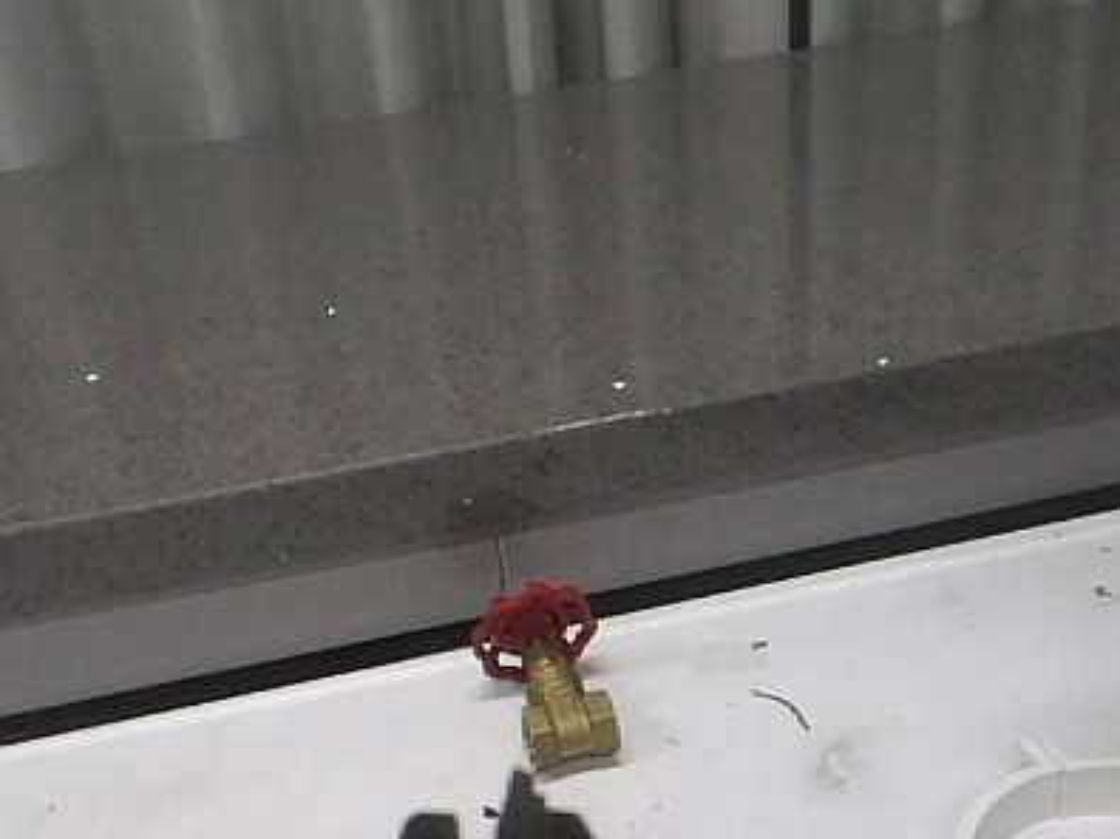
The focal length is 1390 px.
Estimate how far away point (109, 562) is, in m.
0.558
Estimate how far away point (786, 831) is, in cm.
48.6
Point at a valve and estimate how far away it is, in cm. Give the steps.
Position in the image: (534, 630)
Edge pixels: (525, 587), (561, 762)
Size in the image = sqrt((561 - 525)^2 + (762 - 587)^2) = 179 px
Actual size: about 7.3 cm
Distance from the camera = focal length * actual size / size in the image = 1390 * 7.3 / 179 = 56.7 cm
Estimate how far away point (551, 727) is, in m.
0.519
